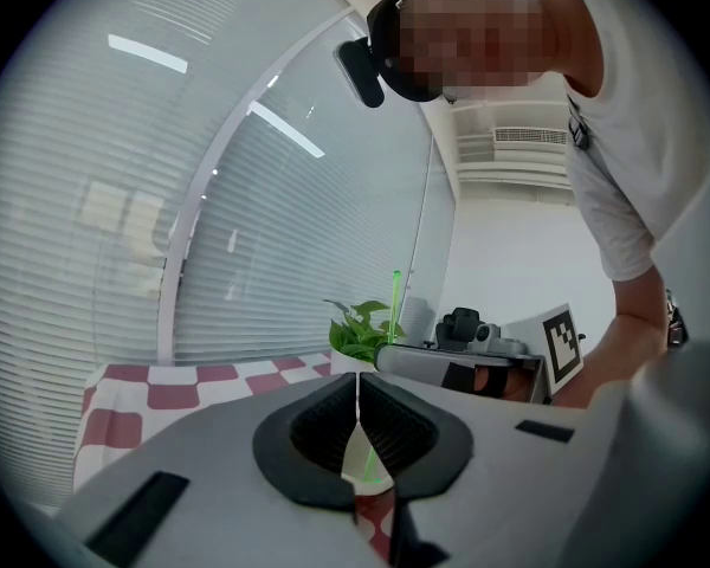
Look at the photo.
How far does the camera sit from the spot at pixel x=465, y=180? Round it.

75 in.

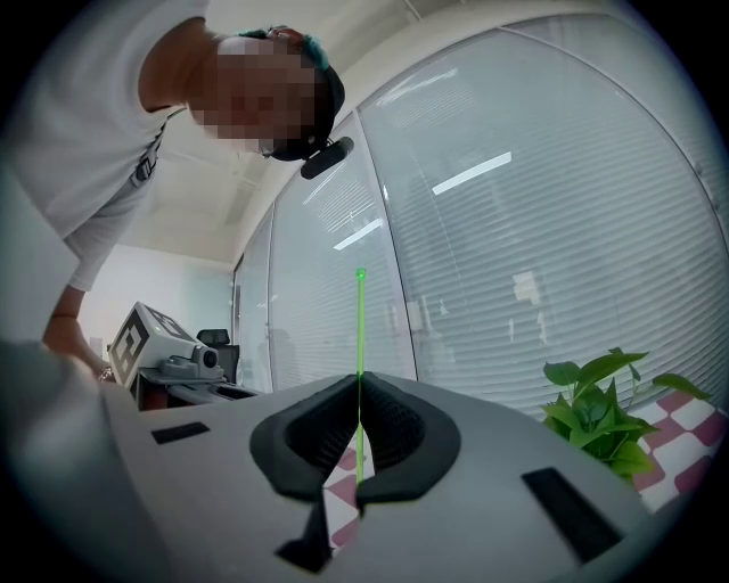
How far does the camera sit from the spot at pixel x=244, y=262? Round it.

76 in.

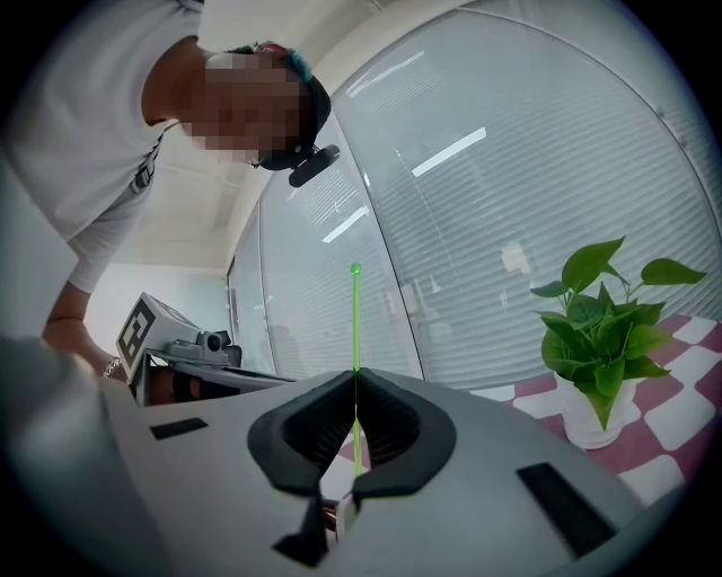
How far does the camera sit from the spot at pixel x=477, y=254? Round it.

14 in.

